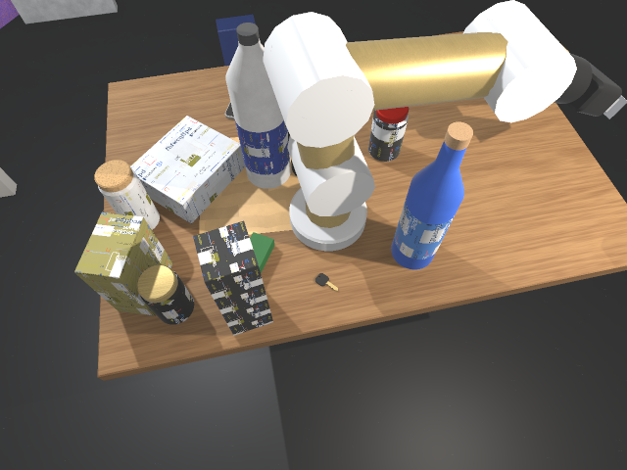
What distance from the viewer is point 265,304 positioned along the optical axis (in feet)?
2.079

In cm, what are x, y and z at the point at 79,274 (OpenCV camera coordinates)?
(-32.1, 5.5, 59.5)

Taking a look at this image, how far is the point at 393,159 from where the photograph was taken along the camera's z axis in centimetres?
87.1

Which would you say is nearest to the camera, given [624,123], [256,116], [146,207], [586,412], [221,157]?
[256,116]

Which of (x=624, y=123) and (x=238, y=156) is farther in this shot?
(x=624, y=123)

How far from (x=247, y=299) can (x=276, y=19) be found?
2.439m

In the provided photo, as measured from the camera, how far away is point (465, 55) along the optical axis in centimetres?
52.8

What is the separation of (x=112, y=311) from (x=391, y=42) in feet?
1.950

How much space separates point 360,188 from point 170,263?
14.08 inches

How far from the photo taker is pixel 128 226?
625 millimetres

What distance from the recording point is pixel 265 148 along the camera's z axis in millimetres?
746

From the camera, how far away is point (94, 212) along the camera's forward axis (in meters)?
1.907

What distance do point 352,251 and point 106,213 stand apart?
40.3cm

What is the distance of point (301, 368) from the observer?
1.561 m

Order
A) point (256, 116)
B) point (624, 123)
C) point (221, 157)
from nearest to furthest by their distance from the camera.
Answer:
point (256, 116), point (221, 157), point (624, 123)

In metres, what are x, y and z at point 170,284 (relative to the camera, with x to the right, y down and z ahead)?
(-0.206, 0.072, 0.627)

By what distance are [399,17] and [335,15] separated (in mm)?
383

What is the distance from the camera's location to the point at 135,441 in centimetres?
144.6

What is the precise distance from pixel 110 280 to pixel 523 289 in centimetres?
66.3

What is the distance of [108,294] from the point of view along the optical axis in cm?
65.1

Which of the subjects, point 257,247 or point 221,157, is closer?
point 257,247

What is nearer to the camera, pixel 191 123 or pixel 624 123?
pixel 191 123

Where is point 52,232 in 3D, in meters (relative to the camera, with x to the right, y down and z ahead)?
(-1.121, -0.011, 1.858)
